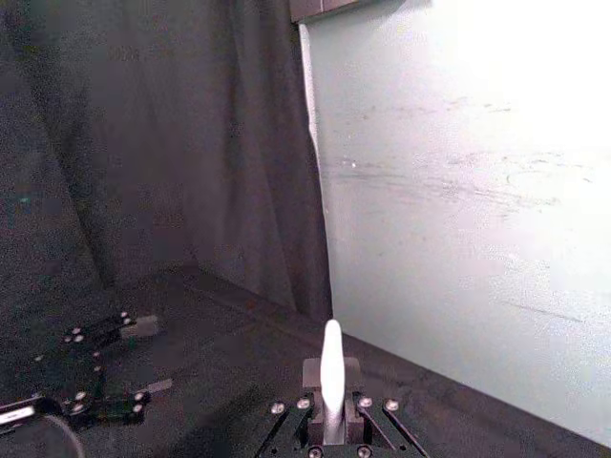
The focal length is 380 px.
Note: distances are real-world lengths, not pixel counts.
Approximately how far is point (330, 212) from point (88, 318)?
54.2 centimetres

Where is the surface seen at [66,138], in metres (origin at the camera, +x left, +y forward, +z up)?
(0.416, 0.649, 0.158)

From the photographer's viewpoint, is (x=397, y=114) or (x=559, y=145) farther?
(x=397, y=114)

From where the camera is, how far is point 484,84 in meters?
0.590

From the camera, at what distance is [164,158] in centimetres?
76.1

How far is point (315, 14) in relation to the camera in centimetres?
72.9

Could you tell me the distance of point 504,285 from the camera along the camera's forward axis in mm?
660

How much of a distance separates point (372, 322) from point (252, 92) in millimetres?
595

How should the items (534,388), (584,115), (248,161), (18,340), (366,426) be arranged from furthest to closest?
1. (248,161)
2. (534,388)
3. (18,340)
4. (584,115)
5. (366,426)

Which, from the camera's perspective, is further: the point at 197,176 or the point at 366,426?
the point at 197,176

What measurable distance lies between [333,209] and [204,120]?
347 mm

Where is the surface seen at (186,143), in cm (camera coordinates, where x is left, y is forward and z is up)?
(24.3, 77.1, 17.7)

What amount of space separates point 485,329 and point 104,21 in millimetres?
884

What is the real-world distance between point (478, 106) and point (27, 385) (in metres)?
0.673

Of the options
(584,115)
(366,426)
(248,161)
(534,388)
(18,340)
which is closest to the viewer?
(366,426)

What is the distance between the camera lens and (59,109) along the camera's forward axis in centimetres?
63.2

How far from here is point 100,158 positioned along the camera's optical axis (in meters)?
0.694

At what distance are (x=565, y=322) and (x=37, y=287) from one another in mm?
911

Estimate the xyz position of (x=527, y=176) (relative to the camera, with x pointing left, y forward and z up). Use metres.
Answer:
(-0.349, 0.586, 0.084)

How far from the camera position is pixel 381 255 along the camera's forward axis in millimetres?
831

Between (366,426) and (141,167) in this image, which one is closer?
(366,426)

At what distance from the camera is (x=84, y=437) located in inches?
15.48

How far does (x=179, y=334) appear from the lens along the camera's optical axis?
0.570m
